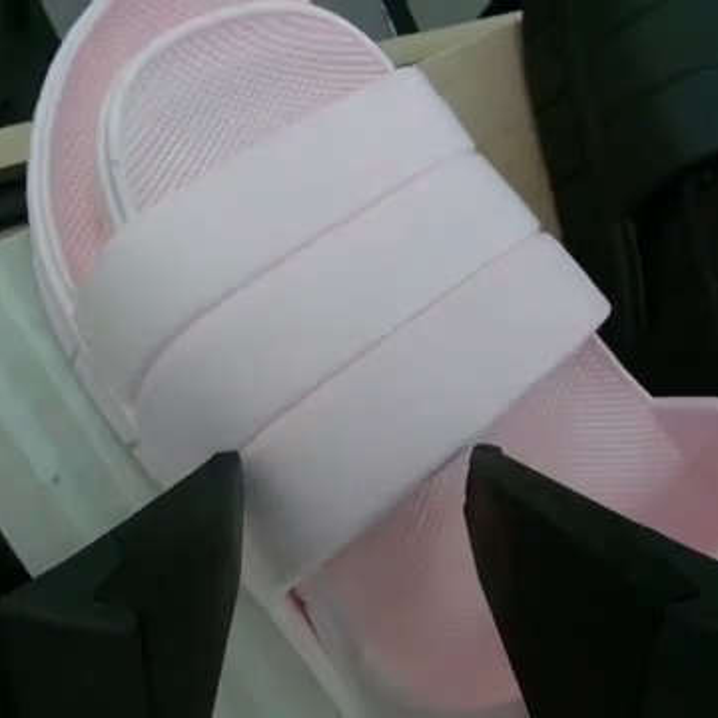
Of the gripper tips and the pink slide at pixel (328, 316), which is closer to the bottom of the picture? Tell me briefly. The gripper tips are closer to the bottom edge than the pink slide at pixel (328, 316).
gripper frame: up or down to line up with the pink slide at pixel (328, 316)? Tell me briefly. Move up.
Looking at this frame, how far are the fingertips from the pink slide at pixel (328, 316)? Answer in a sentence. Measured at the fingertips, my distance to the pink slide at pixel (328, 316) is 0.029 m.
